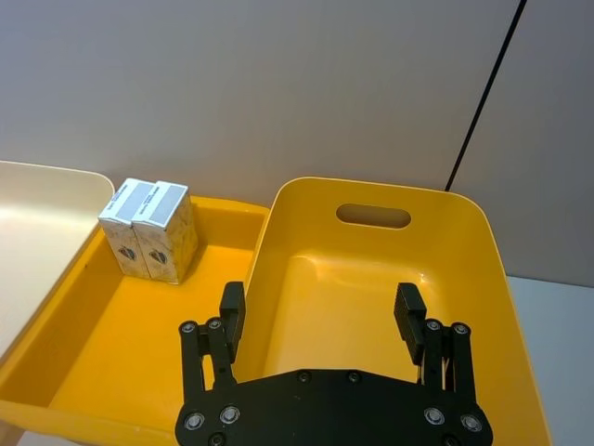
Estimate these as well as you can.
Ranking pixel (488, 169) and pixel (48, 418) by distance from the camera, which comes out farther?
pixel (488, 169)
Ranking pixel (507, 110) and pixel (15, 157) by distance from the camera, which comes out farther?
pixel (15, 157)
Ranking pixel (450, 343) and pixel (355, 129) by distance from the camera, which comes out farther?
pixel (355, 129)
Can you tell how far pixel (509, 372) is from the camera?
roughly 0.267 m
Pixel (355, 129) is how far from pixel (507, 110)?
roughly 0.125 m
